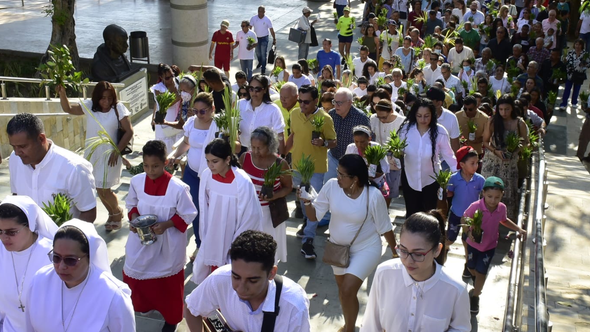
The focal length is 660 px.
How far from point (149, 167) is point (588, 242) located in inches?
246

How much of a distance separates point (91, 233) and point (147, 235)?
5.67 feet

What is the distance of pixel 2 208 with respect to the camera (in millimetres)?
4318

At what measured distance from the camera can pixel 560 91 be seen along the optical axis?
19.3 meters

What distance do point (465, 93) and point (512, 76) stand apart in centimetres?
224

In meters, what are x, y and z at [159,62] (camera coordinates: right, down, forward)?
(-3.80, -2.90, 18.42)

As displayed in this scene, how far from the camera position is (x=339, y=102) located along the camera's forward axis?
332 inches

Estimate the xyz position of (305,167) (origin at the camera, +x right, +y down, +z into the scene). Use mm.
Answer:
(104, 11, 6540)

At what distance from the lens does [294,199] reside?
402 inches

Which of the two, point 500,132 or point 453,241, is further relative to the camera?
point 500,132

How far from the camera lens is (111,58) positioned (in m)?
14.1

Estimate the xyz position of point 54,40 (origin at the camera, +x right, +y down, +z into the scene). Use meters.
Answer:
(-6.03, -3.15, 16.45)

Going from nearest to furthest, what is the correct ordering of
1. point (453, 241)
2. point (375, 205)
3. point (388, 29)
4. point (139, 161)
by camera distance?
point (375, 205) → point (453, 241) → point (139, 161) → point (388, 29)

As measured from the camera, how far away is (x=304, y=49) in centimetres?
1861

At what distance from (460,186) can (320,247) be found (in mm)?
1868

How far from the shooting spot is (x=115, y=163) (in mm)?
8055

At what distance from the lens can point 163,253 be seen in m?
6.06

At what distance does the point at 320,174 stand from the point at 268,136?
2.13m

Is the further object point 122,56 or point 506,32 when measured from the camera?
point 506,32

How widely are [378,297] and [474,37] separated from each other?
14.9 m

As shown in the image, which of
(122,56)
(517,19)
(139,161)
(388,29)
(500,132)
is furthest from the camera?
(517,19)

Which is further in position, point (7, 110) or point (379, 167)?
point (7, 110)

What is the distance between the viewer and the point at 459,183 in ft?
24.7
